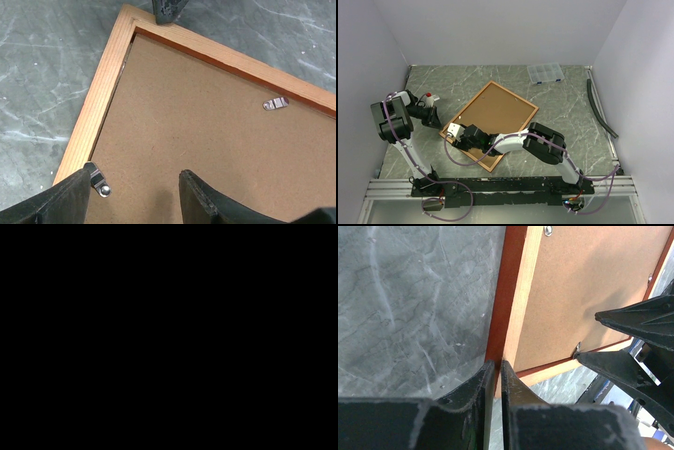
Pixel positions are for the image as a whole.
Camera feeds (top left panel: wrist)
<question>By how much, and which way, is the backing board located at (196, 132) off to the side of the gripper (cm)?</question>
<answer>Right by 4.2 centimetres.</answer>
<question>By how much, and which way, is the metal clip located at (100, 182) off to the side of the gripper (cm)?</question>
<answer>Left by 2.1 centimetres.</answer>
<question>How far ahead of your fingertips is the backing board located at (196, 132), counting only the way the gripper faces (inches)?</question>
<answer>1.6 inches.</answer>
